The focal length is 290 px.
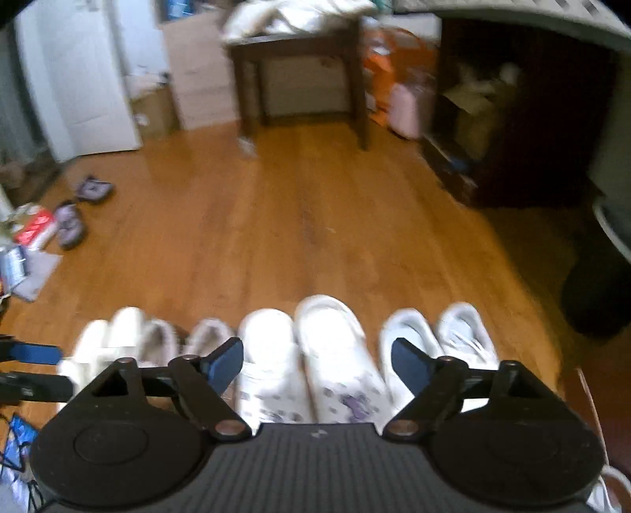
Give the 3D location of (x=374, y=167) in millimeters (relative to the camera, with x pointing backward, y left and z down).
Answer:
(-903, -184, -335)

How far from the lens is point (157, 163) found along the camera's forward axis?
1034 mm

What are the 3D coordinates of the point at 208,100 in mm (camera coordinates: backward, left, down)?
(-1223, 547, -858)

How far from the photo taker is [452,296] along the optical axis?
54.7 cm

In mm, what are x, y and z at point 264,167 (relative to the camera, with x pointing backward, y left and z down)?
(-925, 175, -344)

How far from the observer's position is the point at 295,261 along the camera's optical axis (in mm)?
631

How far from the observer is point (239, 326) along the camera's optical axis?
1.719 feet

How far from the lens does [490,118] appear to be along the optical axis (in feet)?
2.107

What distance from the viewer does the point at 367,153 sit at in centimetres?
97.6

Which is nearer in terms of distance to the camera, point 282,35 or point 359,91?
point 282,35

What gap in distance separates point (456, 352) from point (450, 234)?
0.380 m

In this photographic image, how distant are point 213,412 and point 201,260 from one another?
2.072 ft

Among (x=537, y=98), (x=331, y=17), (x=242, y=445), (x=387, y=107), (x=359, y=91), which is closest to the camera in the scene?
(x=242, y=445)

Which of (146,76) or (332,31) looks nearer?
(332,31)

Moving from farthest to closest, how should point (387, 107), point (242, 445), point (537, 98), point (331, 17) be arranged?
point (387, 107) → point (331, 17) → point (537, 98) → point (242, 445)

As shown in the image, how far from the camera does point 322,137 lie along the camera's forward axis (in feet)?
3.541

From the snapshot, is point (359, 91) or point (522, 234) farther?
point (359, 91)

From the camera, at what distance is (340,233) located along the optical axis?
0.685m

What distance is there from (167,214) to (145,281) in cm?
26.5

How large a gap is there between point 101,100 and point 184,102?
1.540 feet

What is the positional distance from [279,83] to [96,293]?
44.93 inches

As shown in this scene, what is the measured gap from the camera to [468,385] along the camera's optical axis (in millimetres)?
77

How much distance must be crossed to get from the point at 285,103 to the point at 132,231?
92.8 cm
